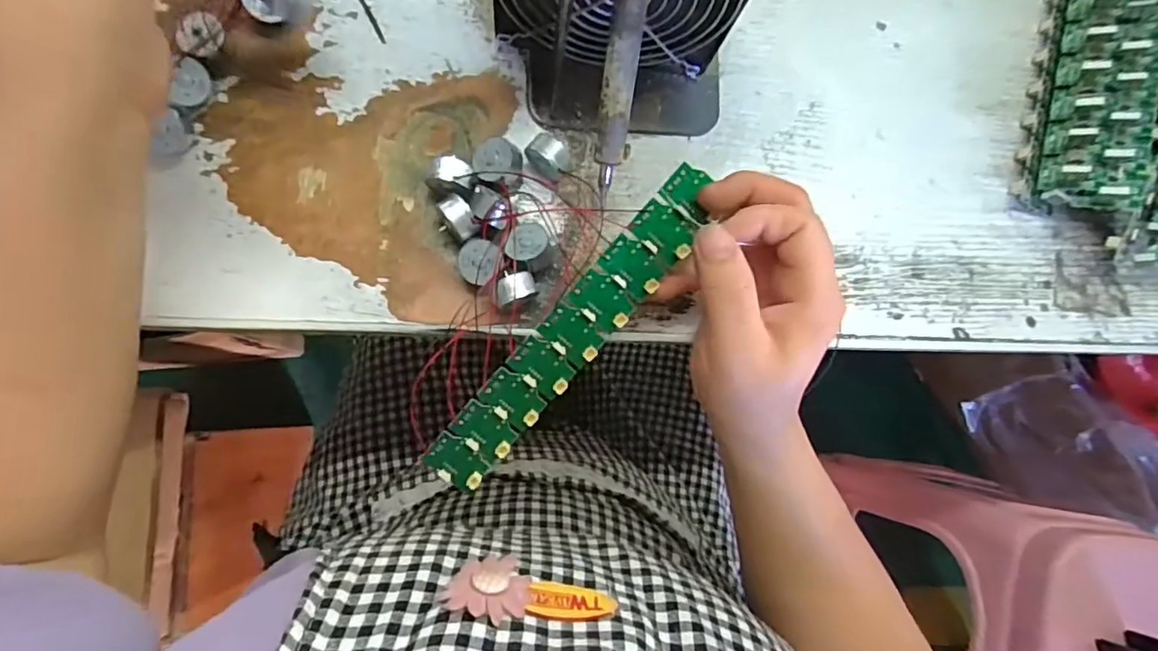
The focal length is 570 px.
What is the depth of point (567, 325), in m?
0.278
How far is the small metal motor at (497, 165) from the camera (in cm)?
30.5
